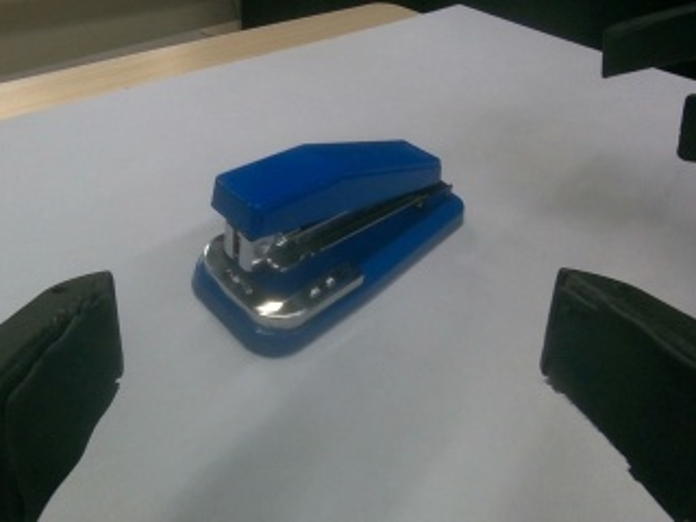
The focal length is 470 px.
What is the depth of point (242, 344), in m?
0.17
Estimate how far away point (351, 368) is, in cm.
17.1
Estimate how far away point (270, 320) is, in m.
0.17
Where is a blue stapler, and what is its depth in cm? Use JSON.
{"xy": [338, 209], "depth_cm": 17.3}
